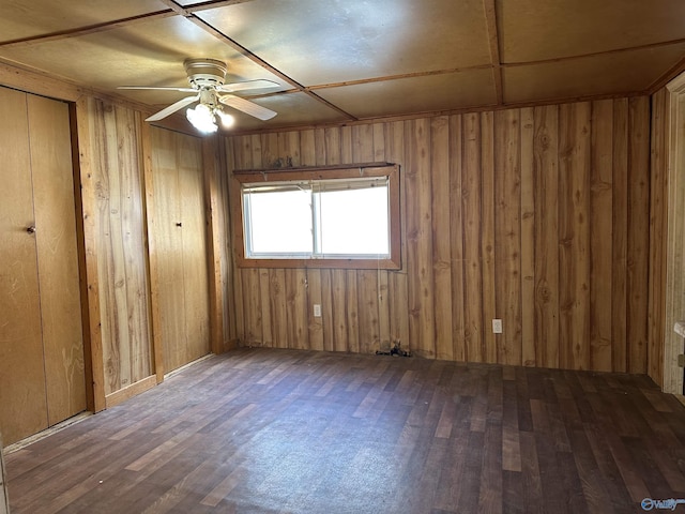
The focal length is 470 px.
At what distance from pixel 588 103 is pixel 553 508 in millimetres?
3149

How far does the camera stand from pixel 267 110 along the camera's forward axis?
310 cm

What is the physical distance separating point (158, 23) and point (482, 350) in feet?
11.7

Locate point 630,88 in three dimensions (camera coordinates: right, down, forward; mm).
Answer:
(2208, -1291, 3582)

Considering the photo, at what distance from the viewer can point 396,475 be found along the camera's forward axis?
244cm

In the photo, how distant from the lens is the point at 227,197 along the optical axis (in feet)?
16.5

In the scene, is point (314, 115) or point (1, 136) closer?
point (1, 136)

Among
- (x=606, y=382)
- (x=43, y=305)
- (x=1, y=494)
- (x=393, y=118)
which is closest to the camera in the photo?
(x=1, y=494)

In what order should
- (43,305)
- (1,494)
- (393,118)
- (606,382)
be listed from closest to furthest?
(1,494) → (43,305) → (606,382) → (393,118)

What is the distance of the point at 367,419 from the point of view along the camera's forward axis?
10.4 ft

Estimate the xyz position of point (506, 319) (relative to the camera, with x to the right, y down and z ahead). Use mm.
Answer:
(1476, 562, 4203)

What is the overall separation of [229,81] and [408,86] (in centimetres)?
126

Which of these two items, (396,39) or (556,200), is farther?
(556,200)

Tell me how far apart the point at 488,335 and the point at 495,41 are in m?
2.61

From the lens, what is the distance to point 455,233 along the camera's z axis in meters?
4.31

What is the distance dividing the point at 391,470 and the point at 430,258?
2281 mm

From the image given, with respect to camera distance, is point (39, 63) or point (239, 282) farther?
point (239, 282)

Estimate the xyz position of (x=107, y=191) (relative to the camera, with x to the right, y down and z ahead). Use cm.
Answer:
(-177, -50, 353)

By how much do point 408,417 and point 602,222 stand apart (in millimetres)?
2320

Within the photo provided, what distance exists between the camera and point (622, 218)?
12.6 ft

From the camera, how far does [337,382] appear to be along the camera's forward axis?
3891 millimetres

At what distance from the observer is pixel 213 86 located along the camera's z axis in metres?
2.87

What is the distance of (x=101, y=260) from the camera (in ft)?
11.3
